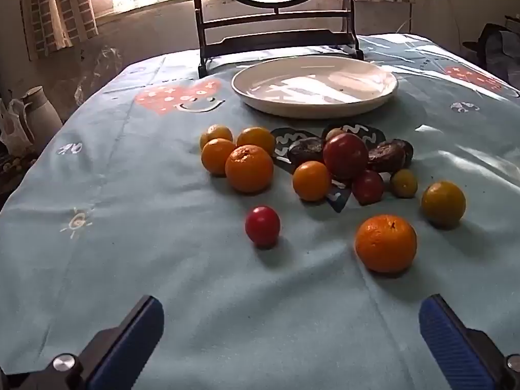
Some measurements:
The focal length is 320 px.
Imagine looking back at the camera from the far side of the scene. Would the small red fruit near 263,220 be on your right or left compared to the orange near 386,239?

Right.

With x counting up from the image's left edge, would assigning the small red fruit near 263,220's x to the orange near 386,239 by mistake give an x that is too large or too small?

Too small.

